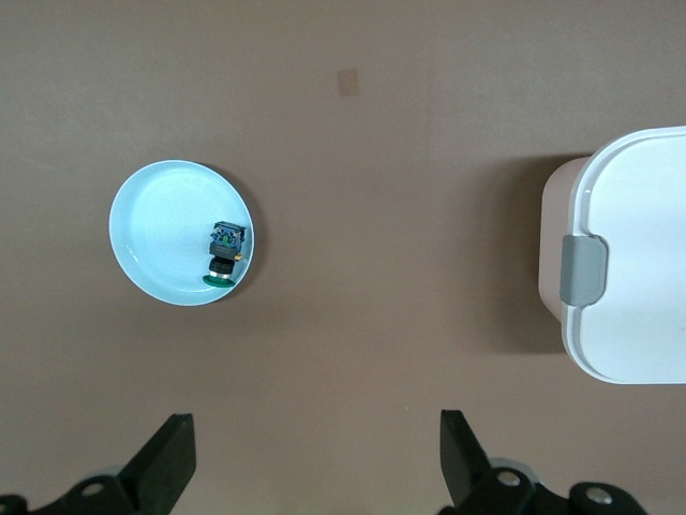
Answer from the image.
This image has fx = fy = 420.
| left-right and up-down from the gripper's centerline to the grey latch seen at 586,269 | right: 0.222 metres; up: 0.038 metres |
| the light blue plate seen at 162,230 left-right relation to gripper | left |
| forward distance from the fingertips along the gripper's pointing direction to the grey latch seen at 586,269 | 0.204 metres |
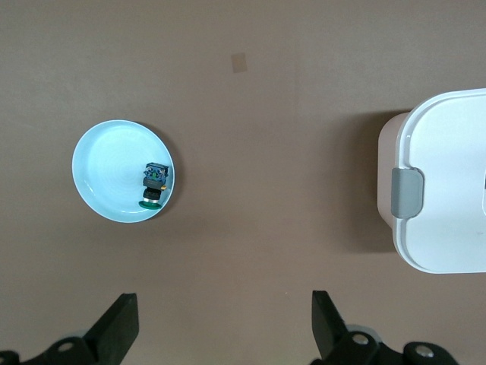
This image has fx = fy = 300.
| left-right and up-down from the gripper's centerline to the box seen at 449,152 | right: 0.256 metres; up: 0.086 metres |
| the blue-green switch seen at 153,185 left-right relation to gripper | left |
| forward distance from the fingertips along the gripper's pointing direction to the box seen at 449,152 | 0.197 metres |
